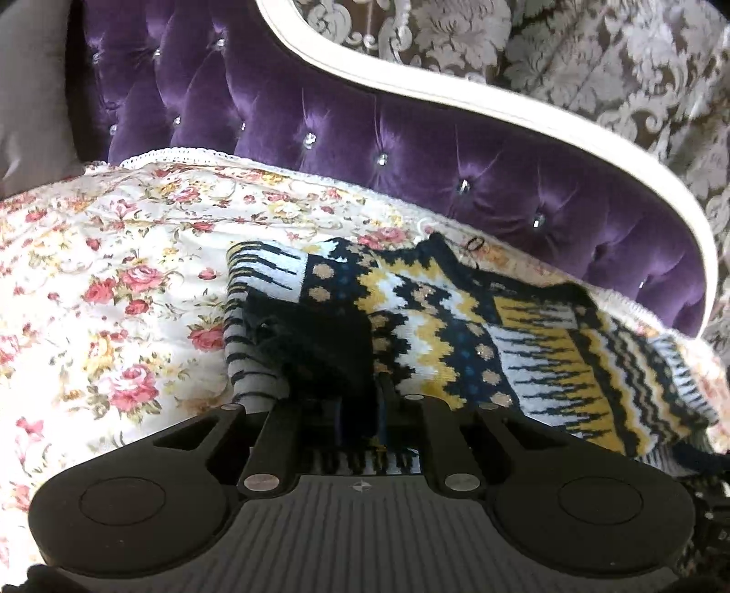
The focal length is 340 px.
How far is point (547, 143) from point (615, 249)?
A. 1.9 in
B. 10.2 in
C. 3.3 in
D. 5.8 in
D.
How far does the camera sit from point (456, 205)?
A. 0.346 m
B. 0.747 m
A.
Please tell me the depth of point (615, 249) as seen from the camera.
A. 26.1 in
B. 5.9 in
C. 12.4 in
C.
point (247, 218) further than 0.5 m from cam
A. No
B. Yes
A.
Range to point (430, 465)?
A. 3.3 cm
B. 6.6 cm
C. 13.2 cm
B.
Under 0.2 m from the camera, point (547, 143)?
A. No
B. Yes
A.
